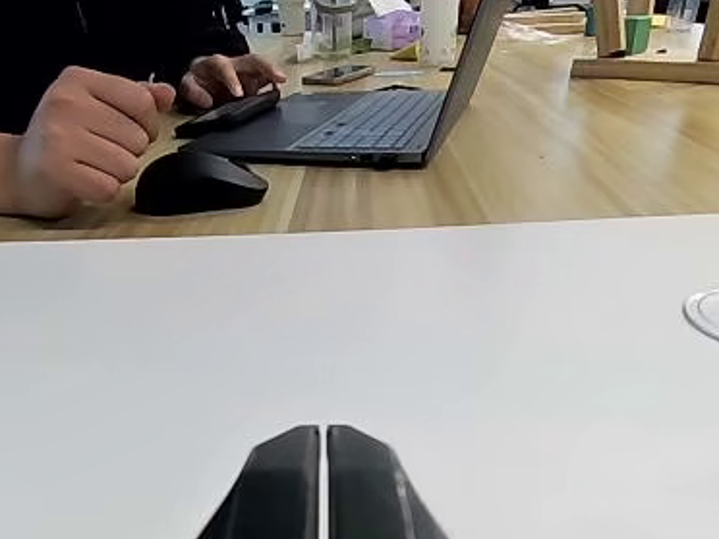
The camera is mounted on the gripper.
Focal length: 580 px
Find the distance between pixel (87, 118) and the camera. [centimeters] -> 40.7 cm
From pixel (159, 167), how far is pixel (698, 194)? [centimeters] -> 36.4 cm
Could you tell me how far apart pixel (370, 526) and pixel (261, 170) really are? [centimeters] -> 47.2 cm
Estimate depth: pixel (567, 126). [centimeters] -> 59.6 cm
